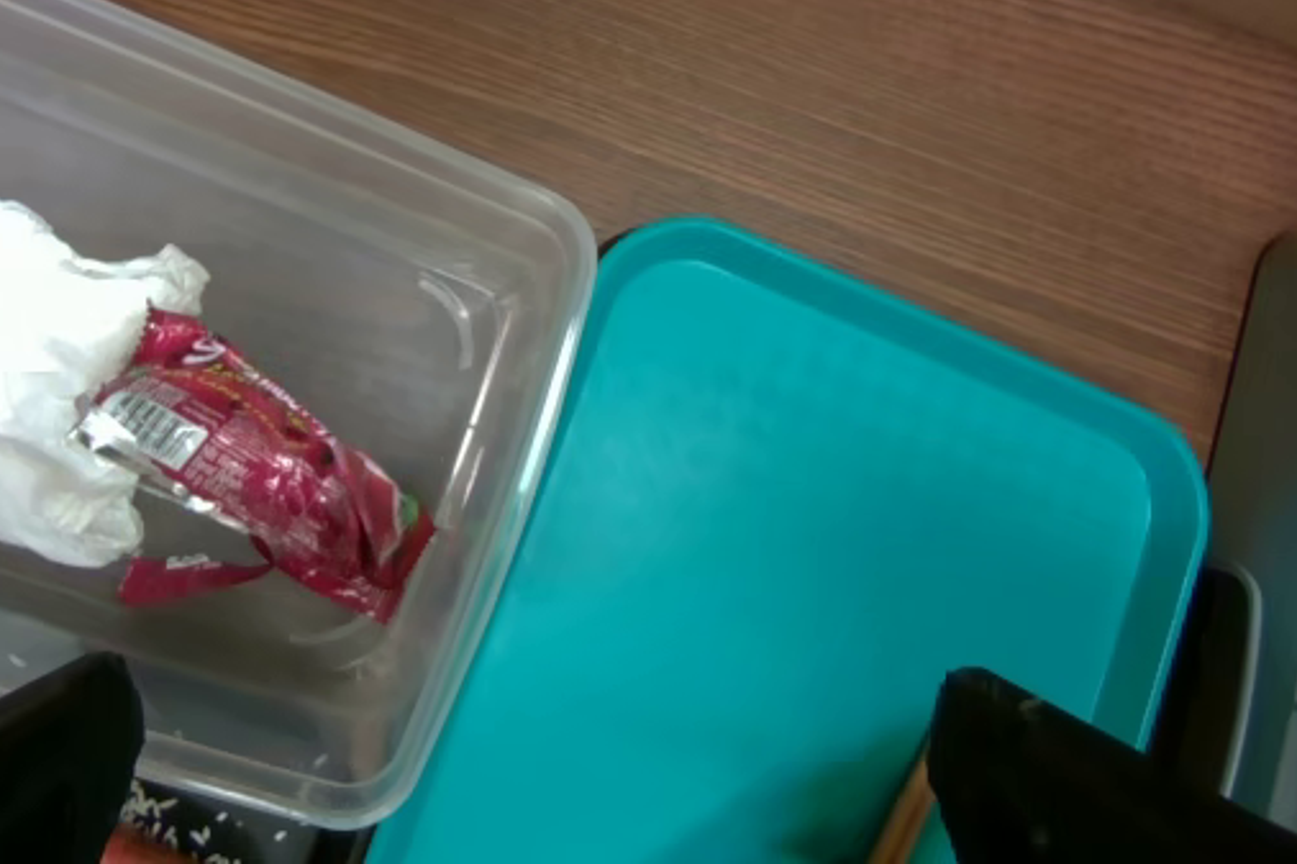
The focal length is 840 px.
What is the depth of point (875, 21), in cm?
37.0
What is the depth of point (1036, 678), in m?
0.367
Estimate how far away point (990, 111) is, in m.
0.377
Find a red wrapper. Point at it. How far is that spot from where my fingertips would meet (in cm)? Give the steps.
Where the fingertips would meet: at (530, 699), depth ≈ 9.5 cm
Red wrapper: at (208, 419), depth ≈ 25.1 cm
Forward = object depth - fingertip depth = 25.1 - 9.5 = 15.6 cm
Right of the fingertips ≈ -9.9 cm
Down from the fingertips ≈ -2.9 cm
Distance = √(forward² + right² + down²) = √(15.6² + (-9.9)² + (-2.9)²) = 18.7 cm
